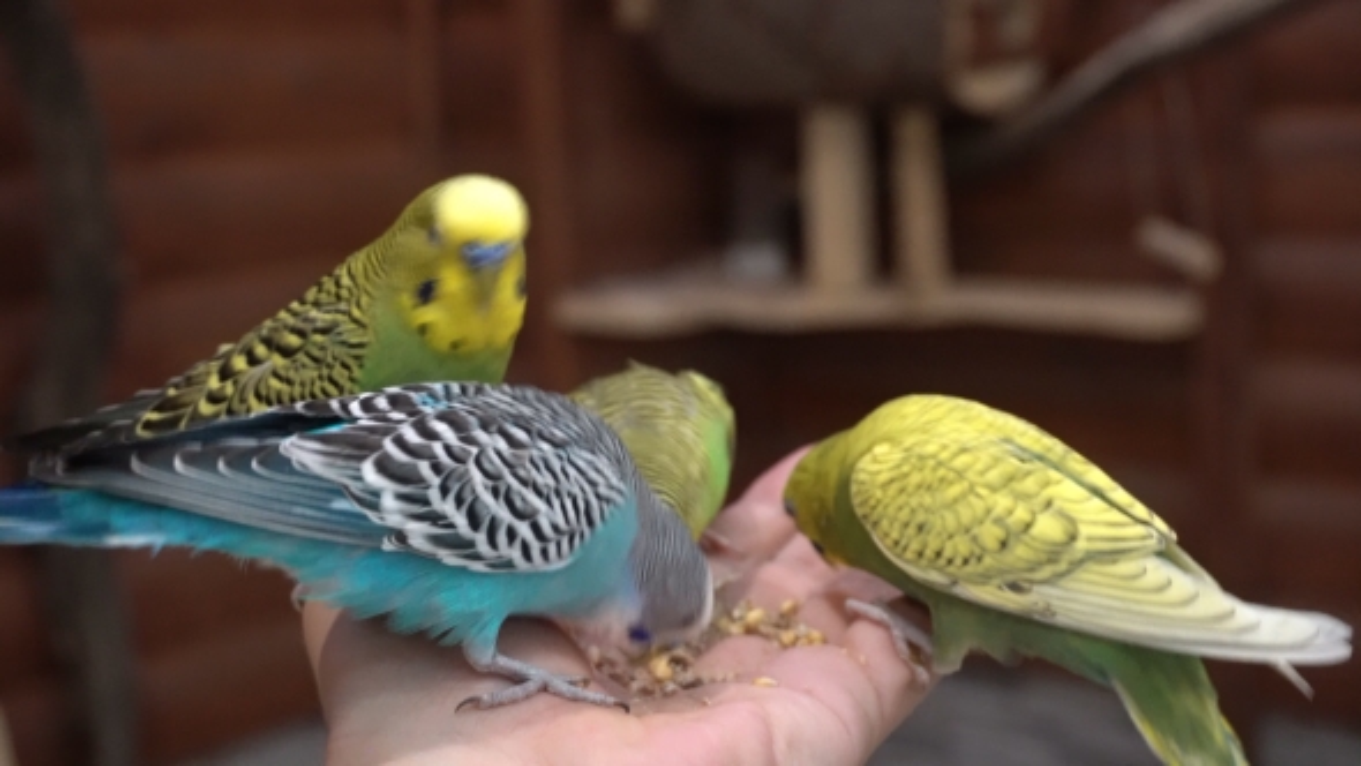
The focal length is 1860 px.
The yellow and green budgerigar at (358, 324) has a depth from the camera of 14 inches.
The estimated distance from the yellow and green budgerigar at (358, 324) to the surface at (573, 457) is 2 inches.
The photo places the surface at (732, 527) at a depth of 17 inches.
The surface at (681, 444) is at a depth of 15 inches.
